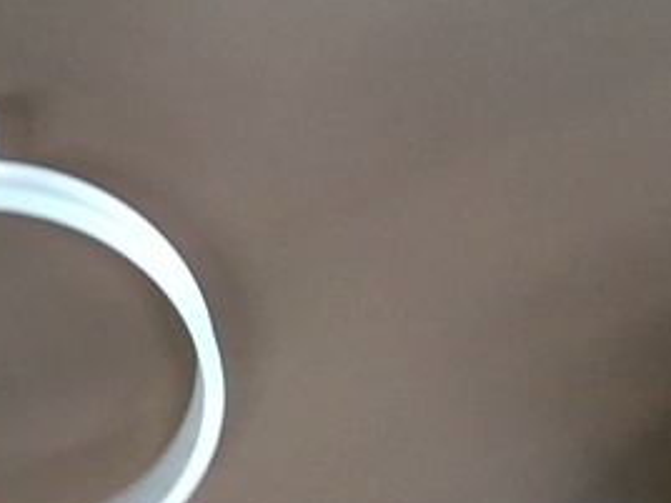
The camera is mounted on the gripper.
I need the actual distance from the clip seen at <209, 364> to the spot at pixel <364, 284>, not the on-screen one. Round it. 6 centimeters.
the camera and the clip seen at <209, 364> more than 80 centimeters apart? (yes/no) No.
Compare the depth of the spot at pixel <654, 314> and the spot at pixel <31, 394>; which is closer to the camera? The spot at pixel <31, 394>.
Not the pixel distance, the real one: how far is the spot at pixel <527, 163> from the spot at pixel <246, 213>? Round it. 10 centimeters.
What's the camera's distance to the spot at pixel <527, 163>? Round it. 36 centimeters.
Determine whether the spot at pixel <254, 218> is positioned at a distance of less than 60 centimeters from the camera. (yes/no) Yes.
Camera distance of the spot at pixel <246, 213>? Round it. 34 centimeters.
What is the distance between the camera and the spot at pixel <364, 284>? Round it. 36 centimeters.
